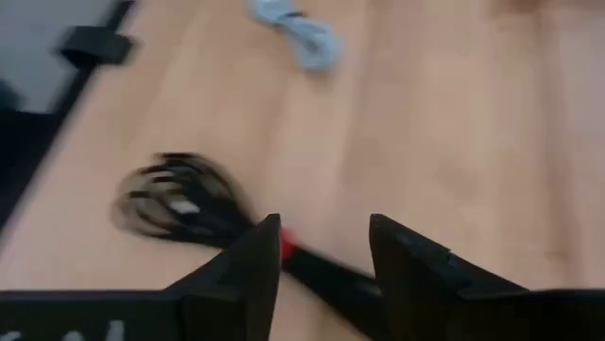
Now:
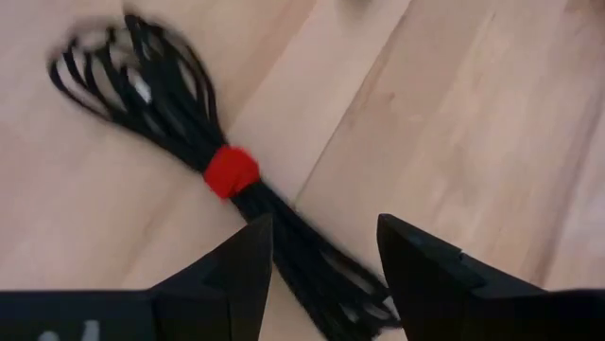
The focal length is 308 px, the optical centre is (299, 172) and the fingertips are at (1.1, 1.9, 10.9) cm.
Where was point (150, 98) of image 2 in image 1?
[198, 210]
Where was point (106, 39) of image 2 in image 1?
[146, 181]
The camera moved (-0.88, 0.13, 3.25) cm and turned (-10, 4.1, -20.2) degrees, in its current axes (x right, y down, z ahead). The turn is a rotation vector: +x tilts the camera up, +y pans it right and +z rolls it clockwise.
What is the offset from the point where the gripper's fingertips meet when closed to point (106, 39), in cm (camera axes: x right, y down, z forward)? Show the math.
In image 1: (146, 181)
Lens distortion: small
Corrected for the turn = (146, 181) rotated by (10, -4.1, 20.2) degrees = (130, 66)
Shift in y = 66 - 39 = 27 px
Pixels from centre = 66 - 172 = -106 px
Depth = (focal length * move down - pixels from centre * move ahead) / shift = (308 * 0.13 - (-106) * 3.25) / 27 = (40.04 - (-344.5)) / 27 = 384.54 / 27 = 14.2 cm
Right of the camera = (x - centre x) * depth / focal length = (106 - 299) * 14.2 / 308 = -8.9 cm
Down from the camera = (y - centre y) * depth / focal length = (39 - 172) * 14.2 / 308 = -6.1 cm
From the fingertips = (right, down, depth) - fingertips = (-8.9, -6.1, 14.2) - (1.1, 1.9, 10.9) = (-10.0, -8.0, 3.3) cm
Is that point where the fingertips would close? no
